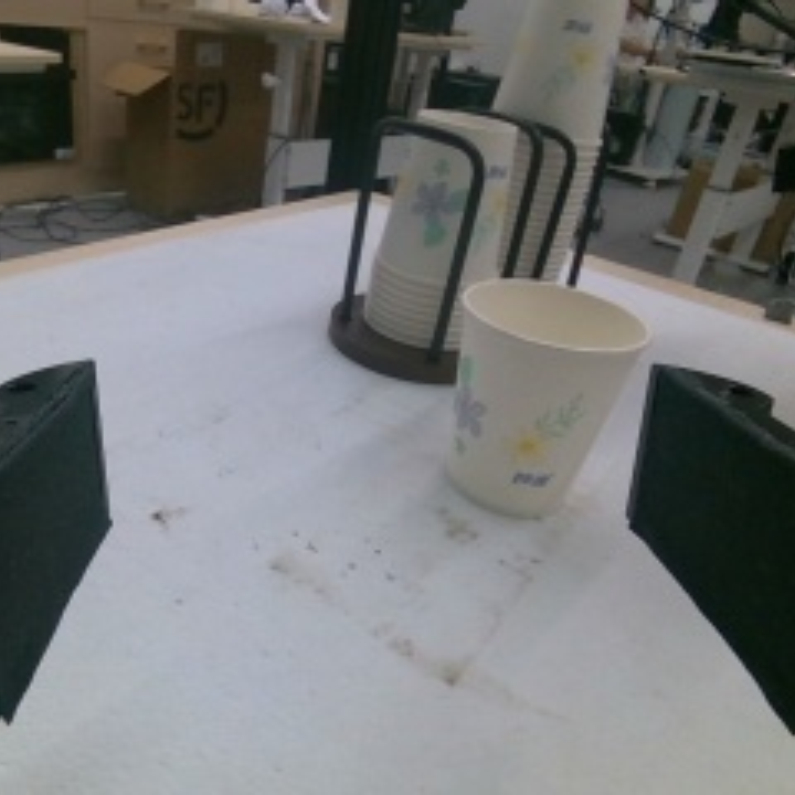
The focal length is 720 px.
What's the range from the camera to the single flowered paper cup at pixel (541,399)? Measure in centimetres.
26.4 cm
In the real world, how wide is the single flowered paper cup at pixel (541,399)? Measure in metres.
0.060 m
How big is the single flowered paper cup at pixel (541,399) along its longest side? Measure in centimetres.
9.8 cm
